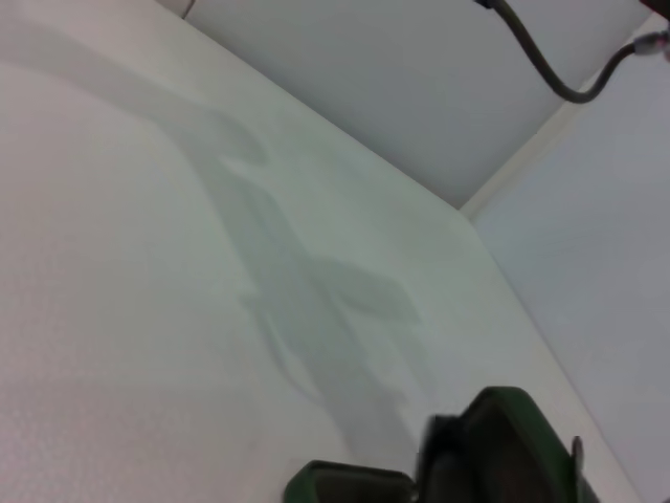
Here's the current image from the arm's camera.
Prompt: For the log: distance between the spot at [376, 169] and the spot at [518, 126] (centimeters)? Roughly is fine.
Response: roughly 15 centimeters

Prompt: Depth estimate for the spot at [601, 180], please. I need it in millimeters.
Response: roughly 525 millimeters

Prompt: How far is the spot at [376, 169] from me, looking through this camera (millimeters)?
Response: roughly 532 millimeters

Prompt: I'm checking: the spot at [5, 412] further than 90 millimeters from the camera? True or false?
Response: true

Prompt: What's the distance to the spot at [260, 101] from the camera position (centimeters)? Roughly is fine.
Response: roughly 45 centimeters

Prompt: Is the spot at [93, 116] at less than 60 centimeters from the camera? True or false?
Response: true

